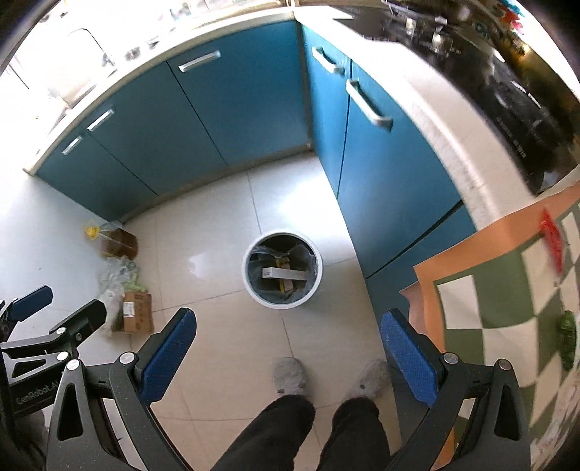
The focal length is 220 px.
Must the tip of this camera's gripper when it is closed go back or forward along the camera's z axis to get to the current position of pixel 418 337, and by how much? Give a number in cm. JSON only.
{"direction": "back", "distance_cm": 5.4}

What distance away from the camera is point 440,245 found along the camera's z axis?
25.4cm

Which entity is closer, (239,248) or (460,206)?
(460,206)

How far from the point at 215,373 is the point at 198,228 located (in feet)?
2.201

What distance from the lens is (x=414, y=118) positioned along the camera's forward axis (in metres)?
0.211

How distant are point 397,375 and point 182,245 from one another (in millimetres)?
1061

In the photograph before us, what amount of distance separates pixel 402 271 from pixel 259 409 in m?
0.792

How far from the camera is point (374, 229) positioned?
1.716ft

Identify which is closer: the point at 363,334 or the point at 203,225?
the point at 363,334

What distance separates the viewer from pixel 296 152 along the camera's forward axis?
1.012 m

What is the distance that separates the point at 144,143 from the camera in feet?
2.167

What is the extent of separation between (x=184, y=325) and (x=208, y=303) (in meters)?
0.884

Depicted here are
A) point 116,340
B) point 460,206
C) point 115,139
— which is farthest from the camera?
point 116,340

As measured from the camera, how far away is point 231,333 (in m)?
0.846

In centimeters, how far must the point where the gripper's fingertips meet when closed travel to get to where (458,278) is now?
21.6

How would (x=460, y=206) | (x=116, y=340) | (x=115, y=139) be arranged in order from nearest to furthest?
(x=460, y=206) → (x=115, y=139) → (x=116, y=340)

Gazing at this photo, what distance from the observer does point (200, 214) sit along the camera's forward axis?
1.024 metres

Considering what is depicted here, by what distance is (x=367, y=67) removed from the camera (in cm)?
24.9

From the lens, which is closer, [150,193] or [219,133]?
[219,133]

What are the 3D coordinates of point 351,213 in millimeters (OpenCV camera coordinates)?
(199, -100, 687)

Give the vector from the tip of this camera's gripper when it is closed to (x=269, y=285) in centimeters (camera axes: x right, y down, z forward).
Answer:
(-7.1, 10.3, 64.0)

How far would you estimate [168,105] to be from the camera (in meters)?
0.561

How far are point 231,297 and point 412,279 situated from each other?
719 millimetres

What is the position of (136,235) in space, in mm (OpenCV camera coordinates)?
(-871, -57, 1053)

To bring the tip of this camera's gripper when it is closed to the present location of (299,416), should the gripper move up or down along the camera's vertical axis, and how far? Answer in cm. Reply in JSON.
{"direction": "down", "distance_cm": 49.0}

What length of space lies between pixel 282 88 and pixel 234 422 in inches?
53.21

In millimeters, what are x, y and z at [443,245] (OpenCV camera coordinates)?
(206, 1, 245)
